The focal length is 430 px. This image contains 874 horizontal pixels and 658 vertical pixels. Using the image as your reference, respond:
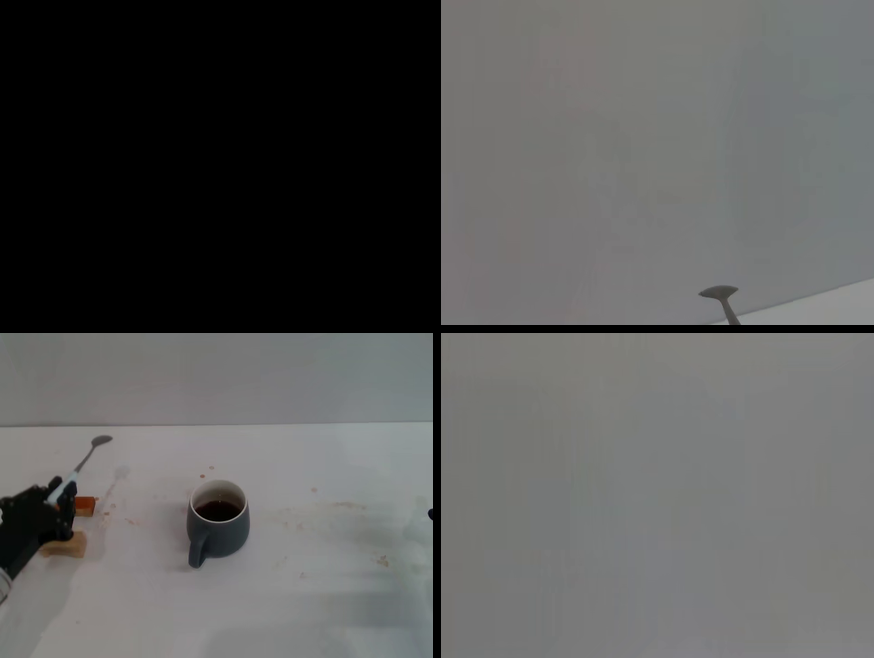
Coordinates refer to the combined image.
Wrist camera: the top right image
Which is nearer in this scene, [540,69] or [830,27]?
[540,69]

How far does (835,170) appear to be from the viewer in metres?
0.52

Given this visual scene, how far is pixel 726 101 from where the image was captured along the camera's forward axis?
450 millimetres

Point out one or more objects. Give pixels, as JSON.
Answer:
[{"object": "spoon bowl", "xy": [718, 292]}]

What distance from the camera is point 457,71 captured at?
35.8 centimetres

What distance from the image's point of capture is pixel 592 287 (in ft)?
1.41

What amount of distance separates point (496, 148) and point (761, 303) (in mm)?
338

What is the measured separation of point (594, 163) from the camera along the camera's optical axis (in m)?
0.41

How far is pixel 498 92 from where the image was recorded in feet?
1.22

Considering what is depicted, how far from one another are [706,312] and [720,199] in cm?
12.7

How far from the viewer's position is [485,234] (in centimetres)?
38.8

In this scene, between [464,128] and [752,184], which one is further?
[752,184]

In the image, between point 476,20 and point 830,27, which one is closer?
point 476,20

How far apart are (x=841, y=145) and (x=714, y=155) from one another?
0.17m

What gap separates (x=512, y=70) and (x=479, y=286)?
0.643ft

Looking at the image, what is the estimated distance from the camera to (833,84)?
49.3cm

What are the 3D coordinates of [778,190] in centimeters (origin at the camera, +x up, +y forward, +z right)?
(-3.2, 49.1, 13.6)

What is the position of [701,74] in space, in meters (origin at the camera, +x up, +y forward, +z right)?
(0.088, 0.434, 0.044)
